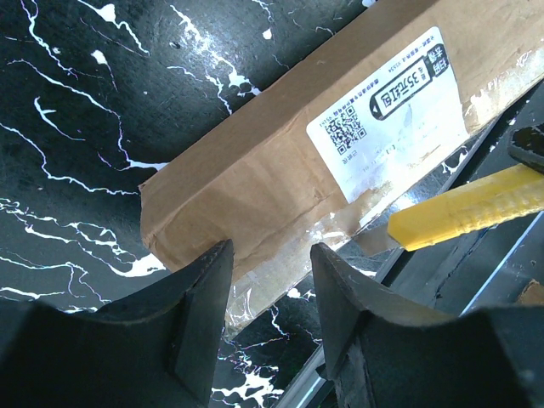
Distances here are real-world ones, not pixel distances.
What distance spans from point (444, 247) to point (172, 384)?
0.305m

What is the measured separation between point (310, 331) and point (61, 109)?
0.246m

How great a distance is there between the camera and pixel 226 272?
143 millimetres

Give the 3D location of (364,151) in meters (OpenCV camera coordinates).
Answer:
(0.042, -0.026, 0.153)

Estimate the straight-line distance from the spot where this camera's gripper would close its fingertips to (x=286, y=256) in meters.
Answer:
0.013

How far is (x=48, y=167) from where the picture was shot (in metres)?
0.173

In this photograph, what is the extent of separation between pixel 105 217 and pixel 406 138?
17.0 centimetres

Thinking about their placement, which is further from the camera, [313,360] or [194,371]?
[313,360]

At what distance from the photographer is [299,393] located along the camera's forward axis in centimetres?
31.6

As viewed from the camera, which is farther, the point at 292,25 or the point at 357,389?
the point at 292,25

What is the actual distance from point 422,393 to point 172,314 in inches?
2.01

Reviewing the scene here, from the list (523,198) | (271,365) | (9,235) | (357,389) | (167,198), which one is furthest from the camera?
(271,365)

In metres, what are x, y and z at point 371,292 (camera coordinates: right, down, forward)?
(0.026, 0.023, 0.088)

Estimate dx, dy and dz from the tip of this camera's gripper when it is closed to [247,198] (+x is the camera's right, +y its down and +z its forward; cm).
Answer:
(-0.9, -2.3, -0.7)

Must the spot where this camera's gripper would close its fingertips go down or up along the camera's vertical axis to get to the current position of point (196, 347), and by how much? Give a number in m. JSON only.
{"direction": "down", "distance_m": 0.023}

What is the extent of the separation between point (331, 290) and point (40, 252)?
171mm

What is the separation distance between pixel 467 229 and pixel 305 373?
0.235m

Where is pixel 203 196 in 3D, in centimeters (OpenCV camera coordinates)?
(-2.9, -0.4, 13.7)

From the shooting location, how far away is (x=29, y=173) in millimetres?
171

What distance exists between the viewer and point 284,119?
139 millimetres

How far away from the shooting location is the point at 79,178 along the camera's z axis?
0.181 meters

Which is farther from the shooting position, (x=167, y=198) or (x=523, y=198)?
(x=167, y=198)

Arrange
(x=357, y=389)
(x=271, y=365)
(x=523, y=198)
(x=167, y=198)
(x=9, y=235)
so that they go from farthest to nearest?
(x=271, y=365) → (x=9, y=235) → (x=167, y=198) → (x=523, y=198) → (x=357, y=389)

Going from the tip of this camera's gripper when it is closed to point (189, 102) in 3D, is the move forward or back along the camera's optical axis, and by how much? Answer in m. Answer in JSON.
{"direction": "forward", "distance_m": 0.038}

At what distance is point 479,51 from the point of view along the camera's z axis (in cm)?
15.6

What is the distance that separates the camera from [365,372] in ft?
0.230

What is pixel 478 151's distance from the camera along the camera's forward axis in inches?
11.40
